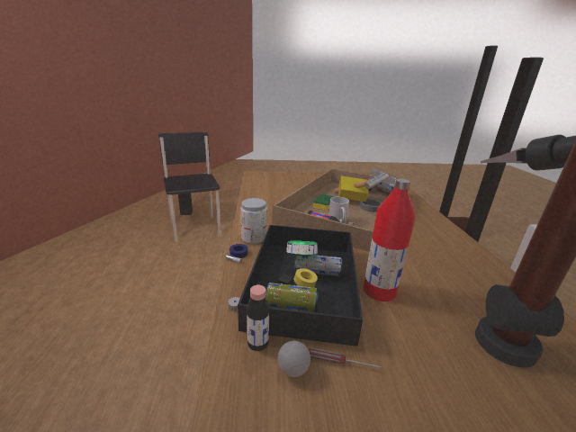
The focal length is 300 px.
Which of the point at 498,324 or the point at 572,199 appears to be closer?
the point at 572,199

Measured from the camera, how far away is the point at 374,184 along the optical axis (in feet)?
3.89

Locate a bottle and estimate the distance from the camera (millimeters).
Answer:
(390,244), 705 millimeters

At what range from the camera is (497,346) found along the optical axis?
61.8 cm

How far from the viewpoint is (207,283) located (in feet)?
6.97

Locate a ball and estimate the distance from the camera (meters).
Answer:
[293,358], 0.544 meters

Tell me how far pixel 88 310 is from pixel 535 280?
2.17 meters

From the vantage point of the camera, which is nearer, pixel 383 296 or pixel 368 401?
pixel 368 401

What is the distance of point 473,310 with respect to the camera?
29.90 inches

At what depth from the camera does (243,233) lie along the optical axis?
1.00 metres

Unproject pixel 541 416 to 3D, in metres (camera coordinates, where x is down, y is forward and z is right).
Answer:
(0.347, 0.523, 0.439)

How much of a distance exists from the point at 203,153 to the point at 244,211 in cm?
203.8

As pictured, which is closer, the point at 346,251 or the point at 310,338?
the point at 310,338

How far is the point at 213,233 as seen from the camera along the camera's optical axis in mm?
2785

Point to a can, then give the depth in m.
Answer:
(301, 247), 0.801 m

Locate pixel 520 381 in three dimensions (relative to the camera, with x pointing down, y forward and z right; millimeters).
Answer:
(319, 583, 450)

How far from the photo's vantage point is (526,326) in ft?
1.91

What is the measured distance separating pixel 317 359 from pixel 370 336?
14.0 cm

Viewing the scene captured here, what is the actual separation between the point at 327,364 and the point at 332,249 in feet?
1.42

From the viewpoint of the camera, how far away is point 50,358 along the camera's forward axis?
1535 mm
